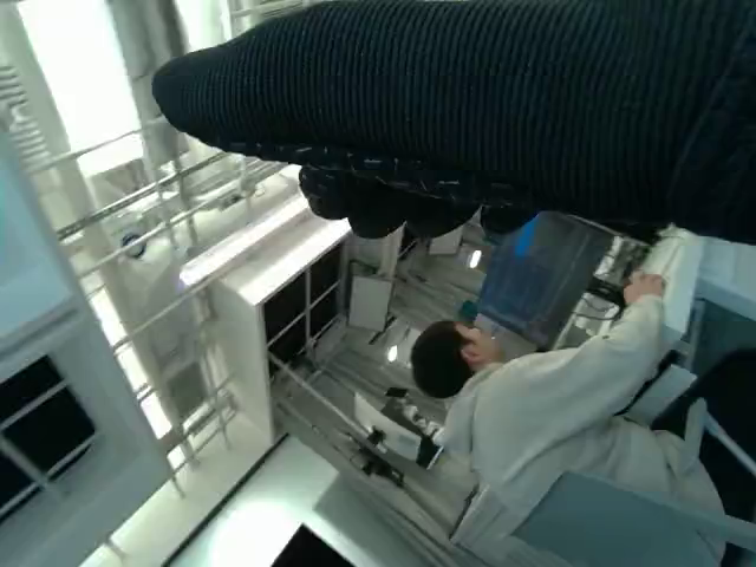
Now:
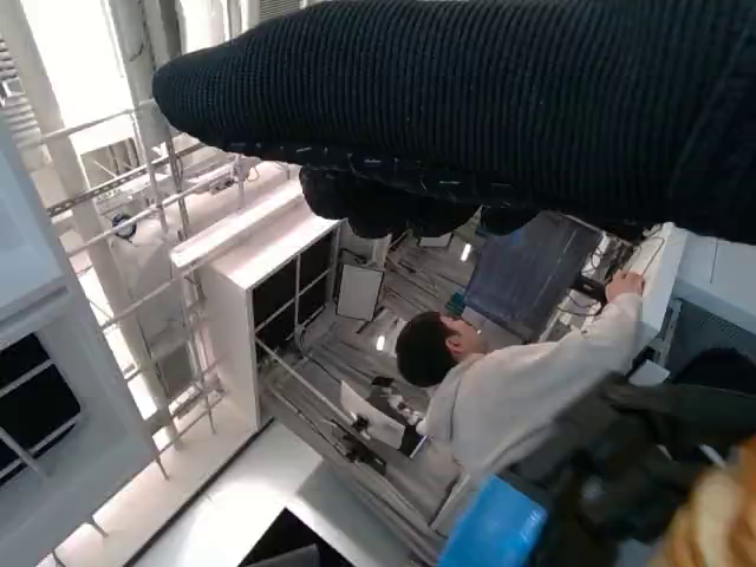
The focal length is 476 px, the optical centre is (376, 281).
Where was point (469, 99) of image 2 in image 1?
on the gripper
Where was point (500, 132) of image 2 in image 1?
on the gripper
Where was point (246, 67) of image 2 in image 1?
on the gripper
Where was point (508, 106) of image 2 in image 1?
on the gripper
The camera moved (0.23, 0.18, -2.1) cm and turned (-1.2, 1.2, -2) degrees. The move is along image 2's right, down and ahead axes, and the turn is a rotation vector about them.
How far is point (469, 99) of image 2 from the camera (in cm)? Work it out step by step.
Match in image 1: it moves with the camera, so can't triangulate
Depth ≈ 6.4 cm
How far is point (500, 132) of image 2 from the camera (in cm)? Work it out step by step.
Match in image 1: it moves with the camera, so can't triangulate
Depth ≈ 6.4 cm
